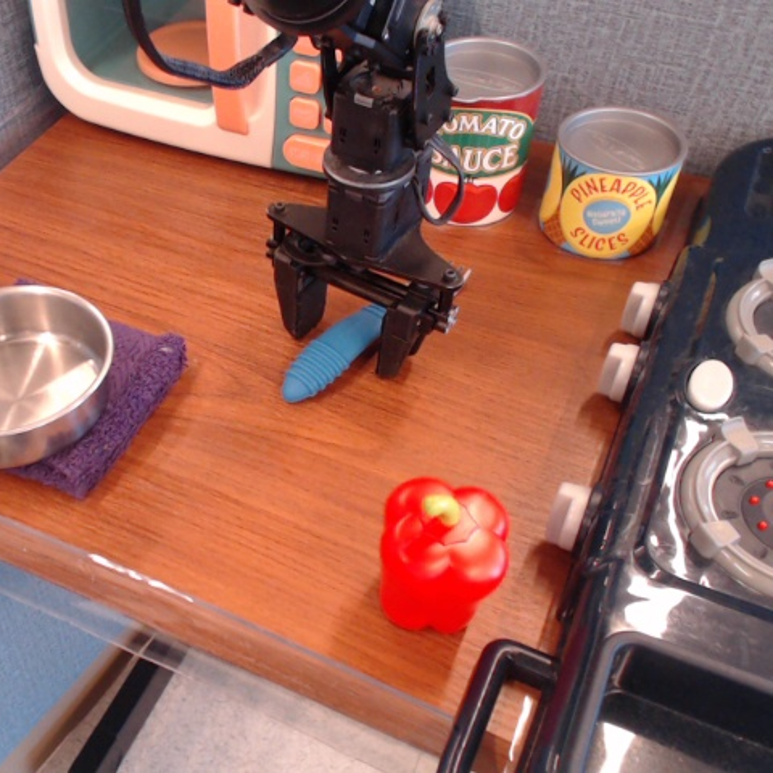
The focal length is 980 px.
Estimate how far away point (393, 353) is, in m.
0.469
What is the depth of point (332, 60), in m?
0.398
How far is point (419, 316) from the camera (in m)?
0.446
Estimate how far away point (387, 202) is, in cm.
42.3
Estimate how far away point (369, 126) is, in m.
0.399
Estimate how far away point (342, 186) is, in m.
0.415
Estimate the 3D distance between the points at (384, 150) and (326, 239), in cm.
6.2
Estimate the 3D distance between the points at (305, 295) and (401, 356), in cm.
6.1
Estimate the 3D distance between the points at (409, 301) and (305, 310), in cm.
7.0
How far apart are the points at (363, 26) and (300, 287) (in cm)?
16.4
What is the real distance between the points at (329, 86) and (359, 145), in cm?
2.7
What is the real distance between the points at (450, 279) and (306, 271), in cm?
7.7
